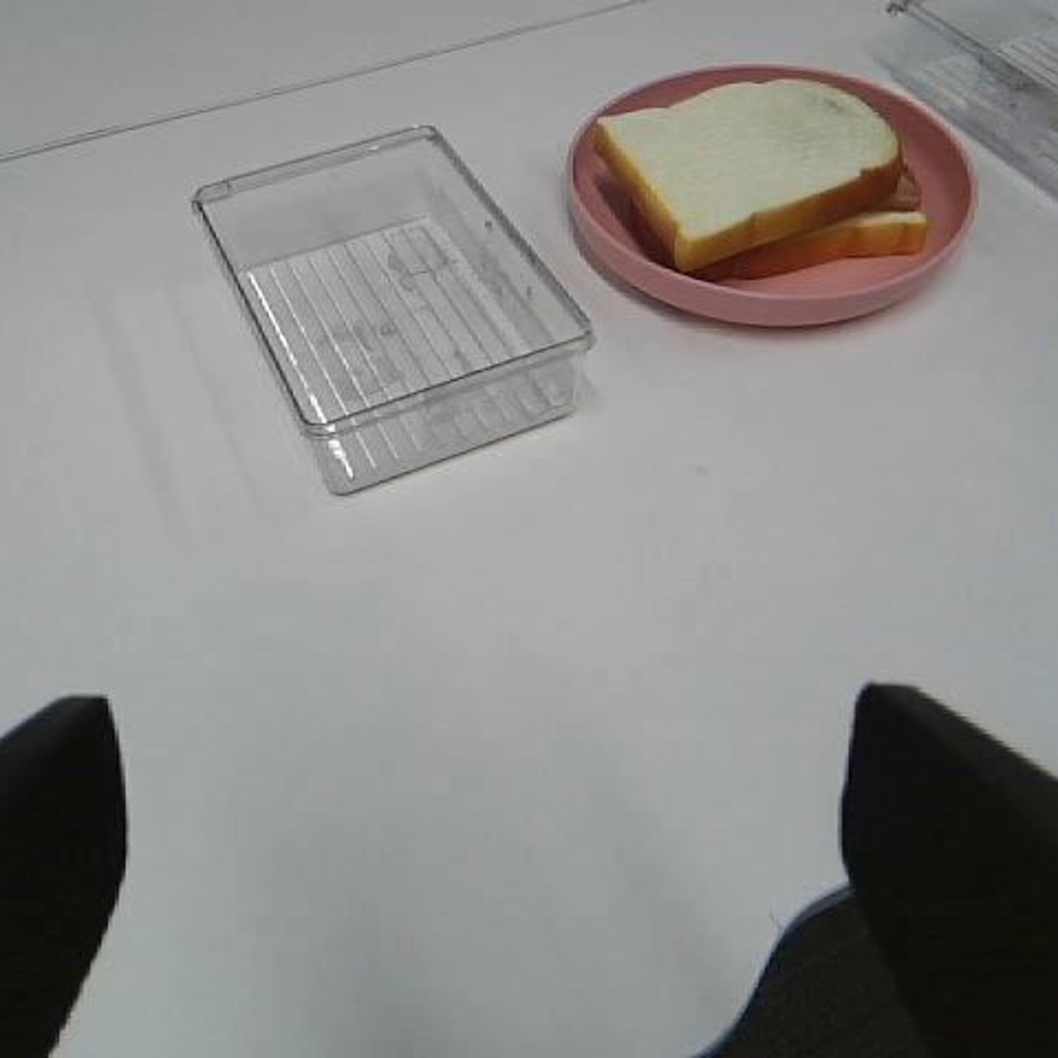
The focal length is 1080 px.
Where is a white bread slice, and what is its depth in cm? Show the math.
Location: (752, 164)
Endpoints: (634, 198), (875, 113)
Size in pixels = √((875 - 634)² + (198 - 113)²) = 256 px
Real size ≈ 13.4 cm
Distance = focal length · real size / size in pixels = 1080 · 13.4 / 256 = 56.5 cm
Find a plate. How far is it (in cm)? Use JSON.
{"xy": [829, 292], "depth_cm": 54.6}
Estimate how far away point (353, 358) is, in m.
0.536
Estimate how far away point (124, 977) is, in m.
0.347
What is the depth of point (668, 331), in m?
0.540
